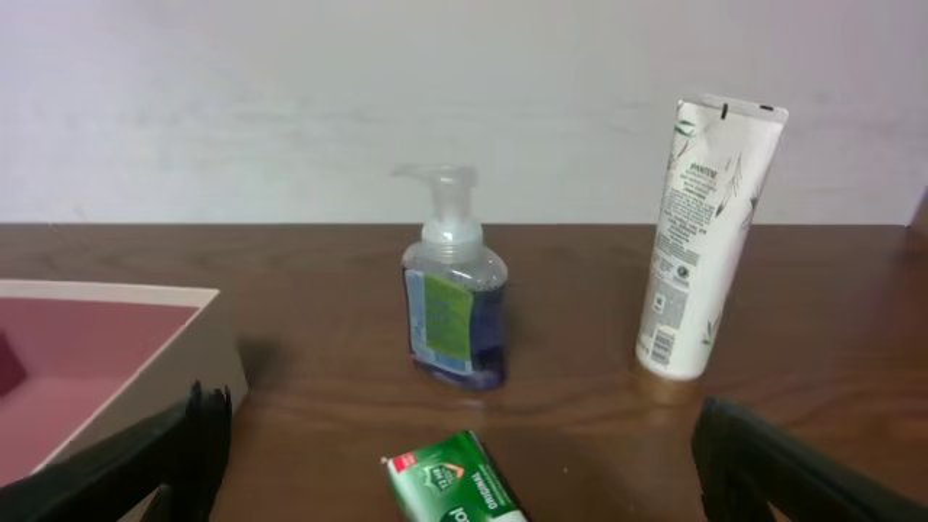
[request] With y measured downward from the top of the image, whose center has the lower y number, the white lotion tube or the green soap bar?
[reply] the white lotion tube
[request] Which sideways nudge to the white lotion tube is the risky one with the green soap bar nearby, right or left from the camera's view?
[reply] left
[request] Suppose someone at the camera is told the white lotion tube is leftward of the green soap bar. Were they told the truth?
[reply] no
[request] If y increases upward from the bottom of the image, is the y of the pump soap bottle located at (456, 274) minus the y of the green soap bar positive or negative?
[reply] positive
